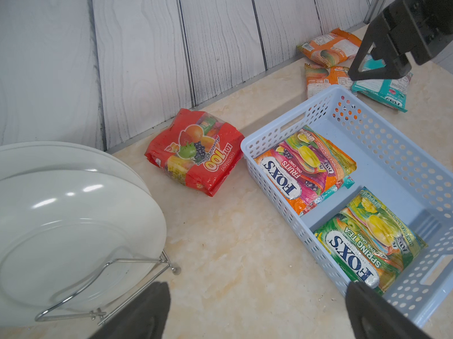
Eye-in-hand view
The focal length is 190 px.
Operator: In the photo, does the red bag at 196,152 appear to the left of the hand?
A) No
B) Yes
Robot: B
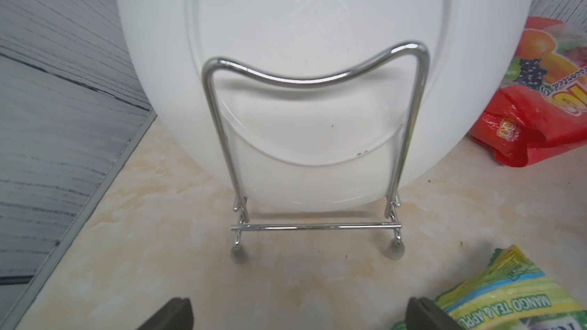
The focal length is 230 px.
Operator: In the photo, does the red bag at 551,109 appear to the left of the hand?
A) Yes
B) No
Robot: B
